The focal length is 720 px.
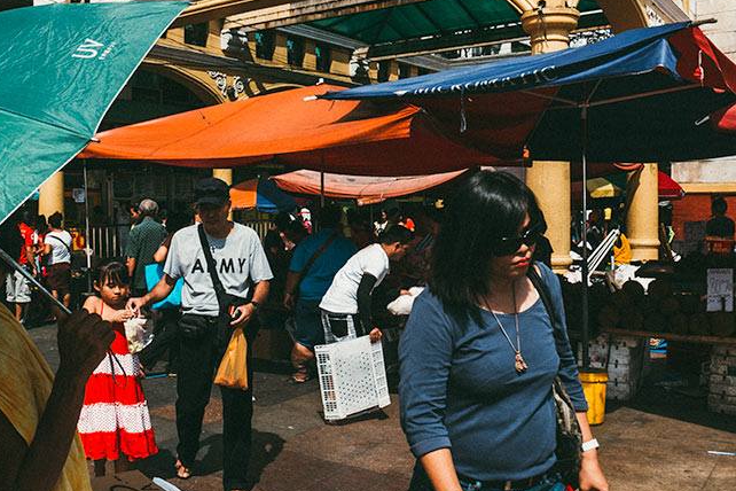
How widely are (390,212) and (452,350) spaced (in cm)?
2019

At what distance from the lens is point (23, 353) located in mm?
1768

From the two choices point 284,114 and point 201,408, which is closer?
point 201,408

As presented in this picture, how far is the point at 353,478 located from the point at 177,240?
214cm

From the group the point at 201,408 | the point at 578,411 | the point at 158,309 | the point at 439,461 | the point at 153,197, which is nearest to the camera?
the point at 439,461

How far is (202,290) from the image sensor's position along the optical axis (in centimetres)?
493

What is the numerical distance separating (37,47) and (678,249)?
1264 centimetres

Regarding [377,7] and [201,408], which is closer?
[201,408]

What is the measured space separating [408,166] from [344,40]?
12.5 metres

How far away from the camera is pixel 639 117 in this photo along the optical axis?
7.02 meters

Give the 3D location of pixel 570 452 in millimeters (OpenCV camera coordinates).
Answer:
(673, 692, 2560)

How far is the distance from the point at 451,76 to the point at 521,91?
57 cm

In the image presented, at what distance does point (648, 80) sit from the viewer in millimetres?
5831

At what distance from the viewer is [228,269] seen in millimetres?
5015

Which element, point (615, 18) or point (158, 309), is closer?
point (158, 309)

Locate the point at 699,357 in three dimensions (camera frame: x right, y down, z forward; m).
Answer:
(3.49, 1.16, 8.12)

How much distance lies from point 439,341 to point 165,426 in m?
4.81

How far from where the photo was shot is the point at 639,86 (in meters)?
6.02

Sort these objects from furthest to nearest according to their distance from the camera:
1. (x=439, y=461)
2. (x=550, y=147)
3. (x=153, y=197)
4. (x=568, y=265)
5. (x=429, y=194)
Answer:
(x=153, y=197)
(x=429, y=194)
(x=568, y=265)
(x=550, y=147)
(x=439, y=461)

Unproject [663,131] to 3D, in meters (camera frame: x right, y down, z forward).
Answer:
(2.97, -1.17, 7.54)

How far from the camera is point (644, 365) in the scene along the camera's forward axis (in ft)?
27.1

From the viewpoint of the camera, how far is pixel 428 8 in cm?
1594

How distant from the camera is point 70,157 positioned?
144 centimetres
